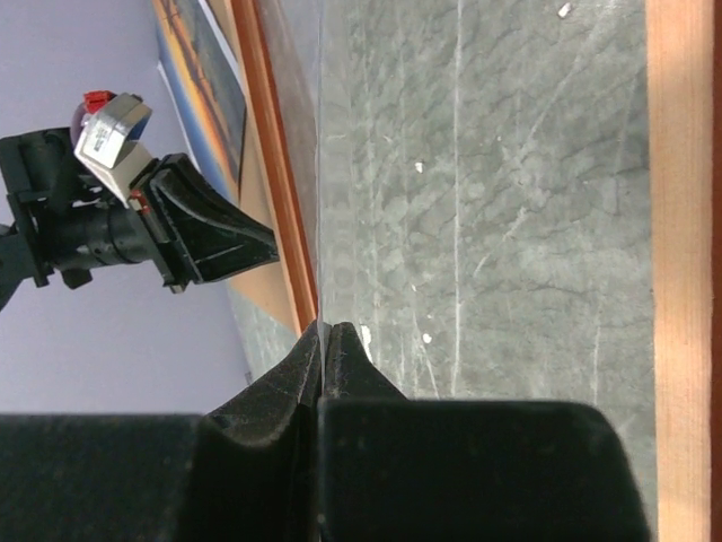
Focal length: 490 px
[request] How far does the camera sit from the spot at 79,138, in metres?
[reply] Approximately 0.338 metres.
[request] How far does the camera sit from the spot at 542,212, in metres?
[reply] Approximately 0.177 metres.
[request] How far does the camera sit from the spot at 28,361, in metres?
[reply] Approximately 0.700 metres.
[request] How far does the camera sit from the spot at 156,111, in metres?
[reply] Approximately 0.784 metres.
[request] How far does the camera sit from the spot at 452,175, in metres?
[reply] Approximately 0.216 metres.
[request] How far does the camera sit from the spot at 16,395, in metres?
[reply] Approximately 0.694 metres.
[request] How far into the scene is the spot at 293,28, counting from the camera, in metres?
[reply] Approximately 0.316 metres.
